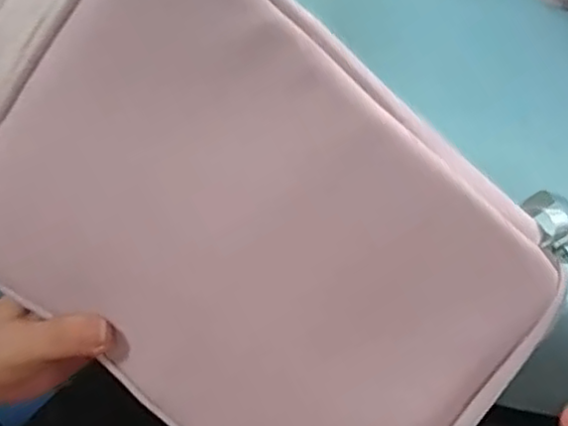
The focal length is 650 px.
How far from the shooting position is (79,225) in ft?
1.146

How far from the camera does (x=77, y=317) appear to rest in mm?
358

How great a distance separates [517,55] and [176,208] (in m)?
0.419

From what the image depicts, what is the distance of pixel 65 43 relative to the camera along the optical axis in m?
0.301

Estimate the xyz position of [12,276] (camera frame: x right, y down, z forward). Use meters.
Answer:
(-0.143, 0.033, 0.359)

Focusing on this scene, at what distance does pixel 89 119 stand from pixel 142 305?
0.331 ft

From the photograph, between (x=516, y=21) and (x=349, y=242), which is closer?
(x=349, y=242)

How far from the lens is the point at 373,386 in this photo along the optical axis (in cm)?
34.4

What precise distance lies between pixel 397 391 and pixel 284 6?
20.3 cm

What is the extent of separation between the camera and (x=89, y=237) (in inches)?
13.82

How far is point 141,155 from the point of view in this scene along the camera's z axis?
0.331 meters

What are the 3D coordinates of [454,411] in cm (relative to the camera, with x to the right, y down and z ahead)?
(9.0, 10.4, 34.7)

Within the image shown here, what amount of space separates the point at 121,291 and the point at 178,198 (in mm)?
61

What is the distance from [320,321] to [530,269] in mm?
111

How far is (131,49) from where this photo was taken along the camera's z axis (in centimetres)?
30.0

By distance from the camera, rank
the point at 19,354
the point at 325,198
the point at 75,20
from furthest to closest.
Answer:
the point at 19,354 > the point at 325,198 > the point at 75,20

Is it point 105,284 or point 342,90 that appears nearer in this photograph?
point 342,90

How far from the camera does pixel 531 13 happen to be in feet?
1.970

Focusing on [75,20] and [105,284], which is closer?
[75,20]

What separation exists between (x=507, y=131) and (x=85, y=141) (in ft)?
1.418

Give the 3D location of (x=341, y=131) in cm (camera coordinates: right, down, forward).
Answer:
(2.8, -4.0, 31.4)

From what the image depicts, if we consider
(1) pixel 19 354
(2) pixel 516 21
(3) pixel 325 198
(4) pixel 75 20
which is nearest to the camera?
(4) pixel 75 20

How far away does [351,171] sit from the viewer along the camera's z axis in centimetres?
32.1
